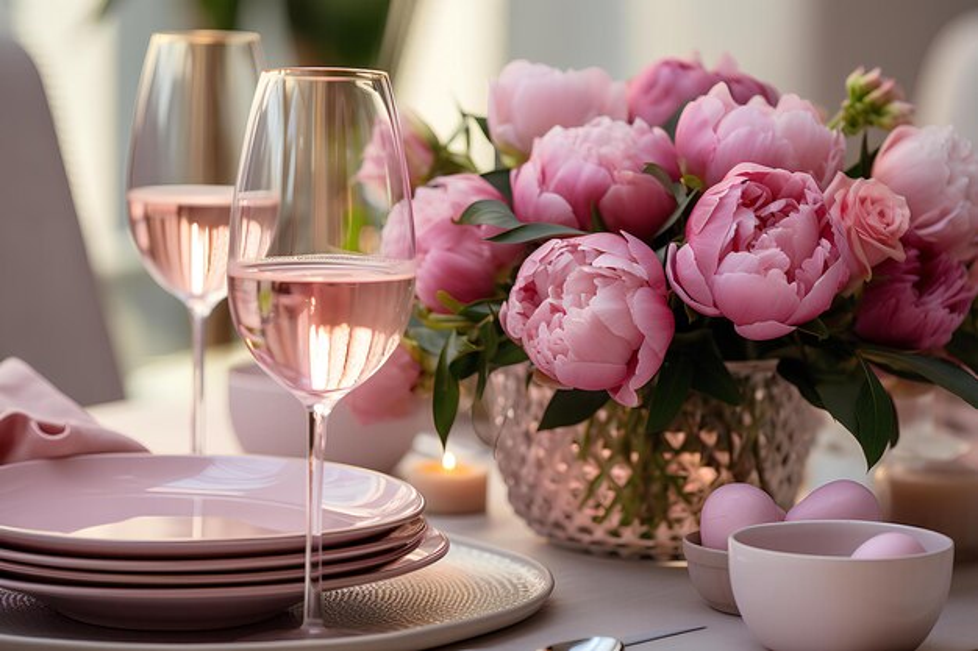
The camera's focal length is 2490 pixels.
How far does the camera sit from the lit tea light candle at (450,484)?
5.0 ft
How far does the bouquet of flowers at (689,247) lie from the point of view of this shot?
4.2 ft
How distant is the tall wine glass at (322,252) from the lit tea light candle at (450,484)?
1.3 ft
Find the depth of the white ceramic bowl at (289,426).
5.2 ft
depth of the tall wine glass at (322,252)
3.9 ft
